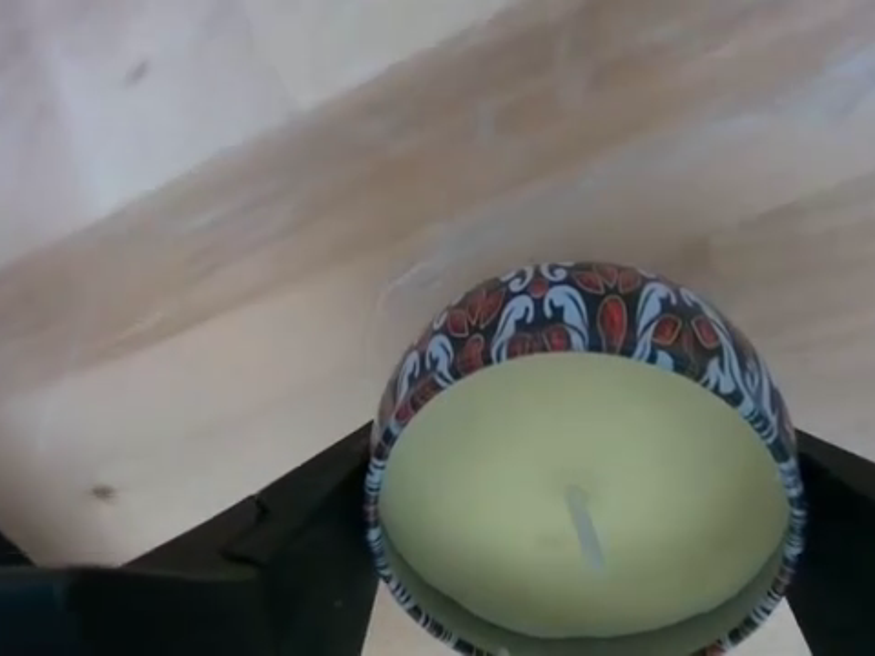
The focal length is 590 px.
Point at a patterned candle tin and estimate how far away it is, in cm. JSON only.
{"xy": [582, 454], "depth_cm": 8.0}
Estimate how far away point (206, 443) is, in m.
0.138
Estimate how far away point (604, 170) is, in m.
0.101
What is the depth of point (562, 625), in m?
0.093
